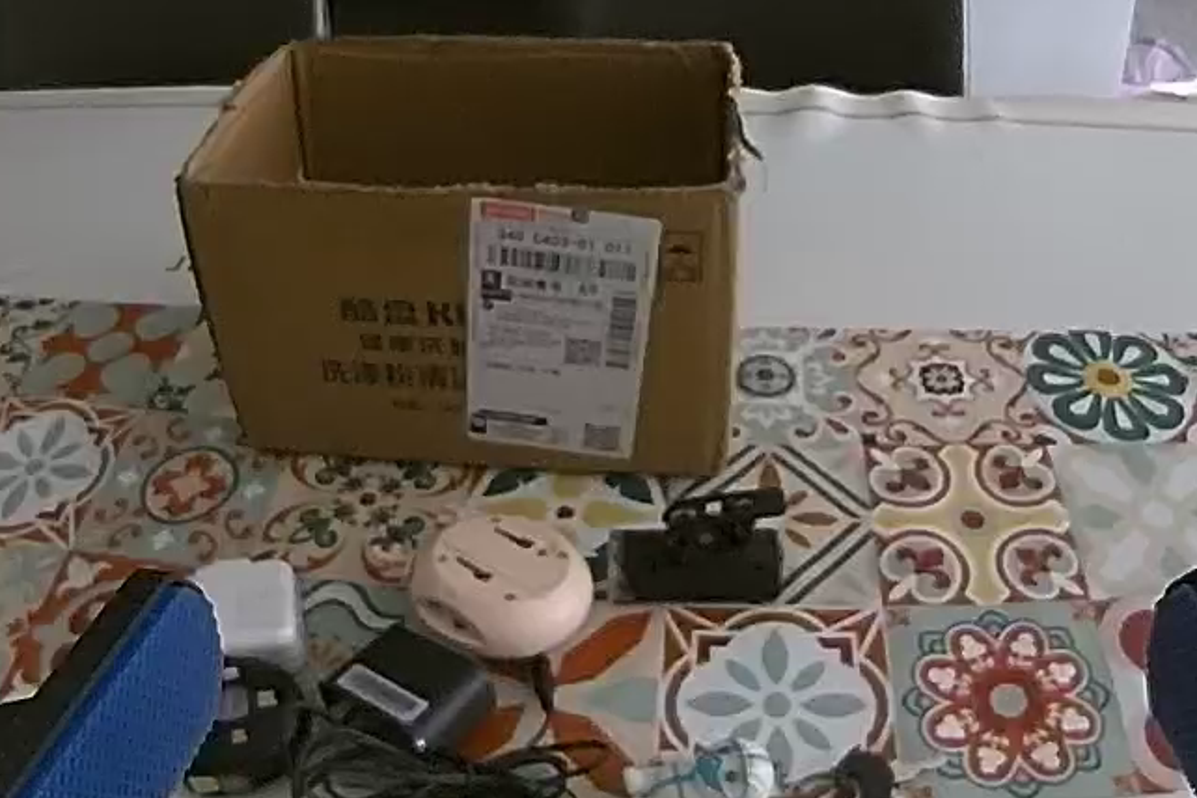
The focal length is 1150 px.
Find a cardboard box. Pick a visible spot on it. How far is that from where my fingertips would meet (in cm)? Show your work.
Where the fingertips would meet: pixel (691, 570), depth ≈ 12.9 cm
Cardboard box: pixel (381, 202), depth ≈ 44.4 cm
Ahead = object depth - fingertip depth = 44.4 - 12.9 = 31.5 cm
Right of the fingertips ≈ -12.0 cm
Down from the fingertips ≈ -5.7 cm
Distance = √(ahead² + right² + down²) = √(31.5² + (-12.0)² + (-5.7)²) = 34.2 cm
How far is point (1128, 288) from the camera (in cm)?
65.8
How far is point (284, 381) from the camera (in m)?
0.498
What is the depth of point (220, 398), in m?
0.568
